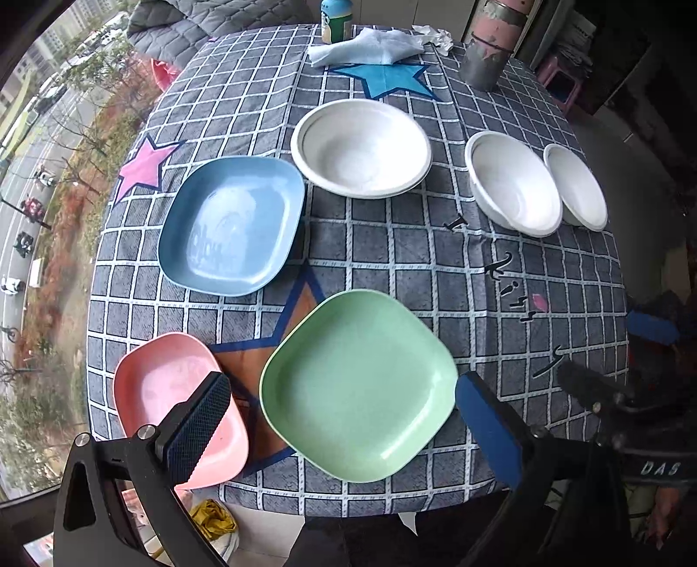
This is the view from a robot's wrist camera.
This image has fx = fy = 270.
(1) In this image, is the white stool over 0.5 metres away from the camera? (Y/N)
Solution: can't see any white stool
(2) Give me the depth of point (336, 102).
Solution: 0.236 metres
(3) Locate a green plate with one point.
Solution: (357, 384)
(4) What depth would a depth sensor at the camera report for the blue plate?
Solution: 0.261 metres
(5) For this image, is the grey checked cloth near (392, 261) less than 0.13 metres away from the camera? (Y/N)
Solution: N
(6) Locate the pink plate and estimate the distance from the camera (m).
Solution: (170, 392), 0.221 metres
